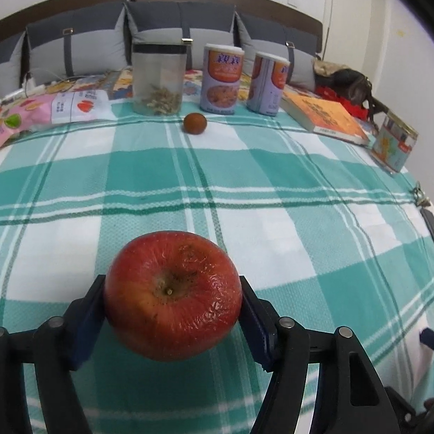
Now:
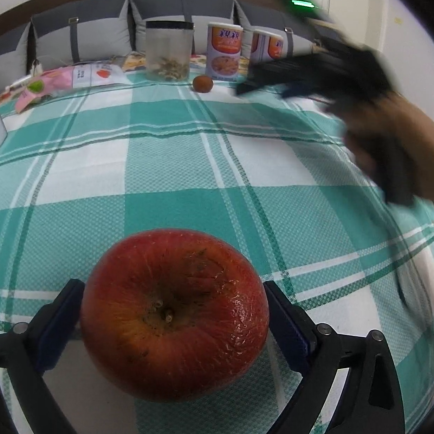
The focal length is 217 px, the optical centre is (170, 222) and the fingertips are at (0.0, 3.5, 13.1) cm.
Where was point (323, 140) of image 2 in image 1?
[329, 199]
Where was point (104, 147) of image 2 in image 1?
[74, 227]
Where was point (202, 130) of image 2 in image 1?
[188, 203]
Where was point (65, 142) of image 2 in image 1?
[35, 210]
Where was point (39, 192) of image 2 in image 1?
[8, 283]
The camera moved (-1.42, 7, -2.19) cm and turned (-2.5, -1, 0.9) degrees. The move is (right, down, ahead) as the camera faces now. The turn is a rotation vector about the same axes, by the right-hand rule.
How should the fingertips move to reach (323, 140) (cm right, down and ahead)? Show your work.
In image 1: (329, 199)
Lens distortion: too large to triangulate
Estimated depth ≈ 22.0 cm
Right of the camera ≈ 20.4 cm
Down from the camera ≈ -10.9 cm
Offset = (right, down, depth) - fingertips = (20.4, -10.9, 22.0) - (0.0, 3.5, 13.1) = (20.4, -14.4, 8.9) cm
If I closed now, would that point be between the fingertips? no
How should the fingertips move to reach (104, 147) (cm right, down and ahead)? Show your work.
In image 1: (74, 227)
Lens distortion: too large to triangulate
Estimated depth ≈ 19.5 cm
Right of the camera ≈ -6.4 cm
Down from the camera ≈ -7.3 cm
Offset = (right, down, depth) - fingertips = (-6.4, -7.3, 19.5) - (0.0, 3.5, 13.1) = (-6.4, -10.8, 6.4) cm
If I closed now, would that point be between the fingertips? no
